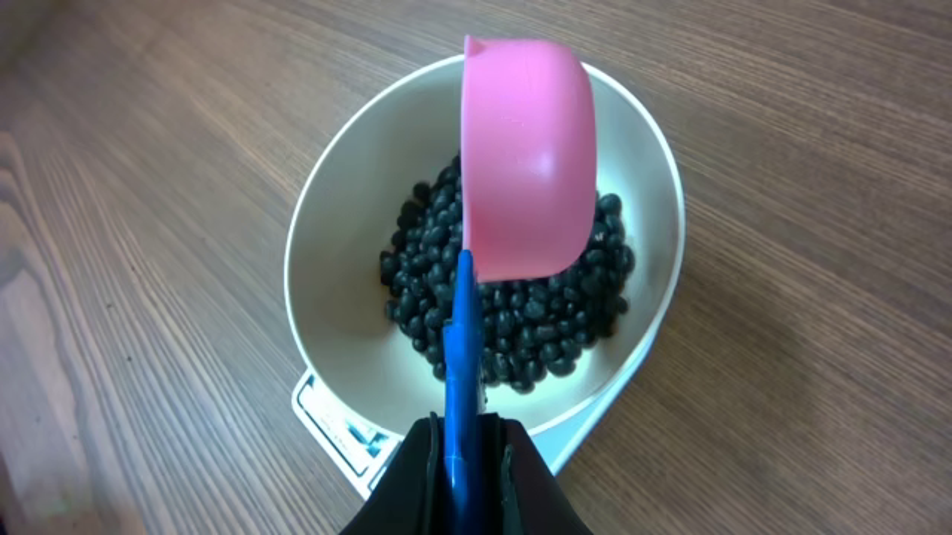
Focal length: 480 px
Input: What's the real length of the pink scoop near x=527, y=88, longest dimension? Tell me briefly.
Output: around 3 inches
Input: What distance separates the scale near x=359, y=446 from the pink scoop near x=527, y=88? Tell me briefly.
Output: Around 9 inches, point to point.
Input: Which is nearer to us in this shot, the scale near x=359, y=446 or the pink scoop near x=527, y=88? Answer in a sentence.
Output: The pink scoop is nearer the lens.
Input: distance camera the white bowl near x=394, y=143
Answer in a sentence.
Output: That's 10 inches.
